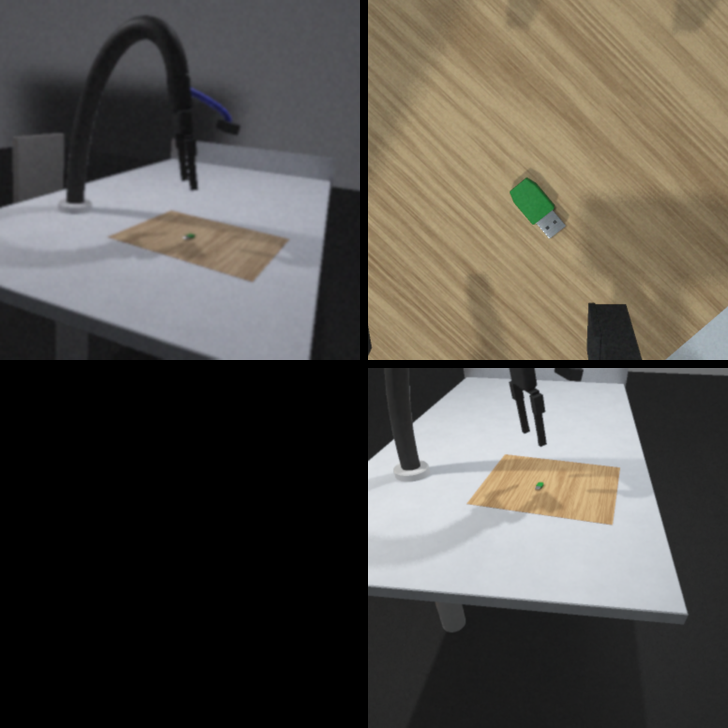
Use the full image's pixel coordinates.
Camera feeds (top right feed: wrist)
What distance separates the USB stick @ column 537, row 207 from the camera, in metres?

The USB stick @ column 537, row 207 sits about 0.249 metres away.

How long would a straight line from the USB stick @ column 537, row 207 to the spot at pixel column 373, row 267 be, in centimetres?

Somewhere around 10.6 centimetres.

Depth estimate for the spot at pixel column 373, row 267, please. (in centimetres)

The depth is 26.7 centimetres.

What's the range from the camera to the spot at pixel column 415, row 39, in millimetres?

243 millimetres or so.

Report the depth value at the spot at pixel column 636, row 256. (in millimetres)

Roughly 259 millimetres.

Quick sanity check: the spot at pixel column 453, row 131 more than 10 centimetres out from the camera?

Yes

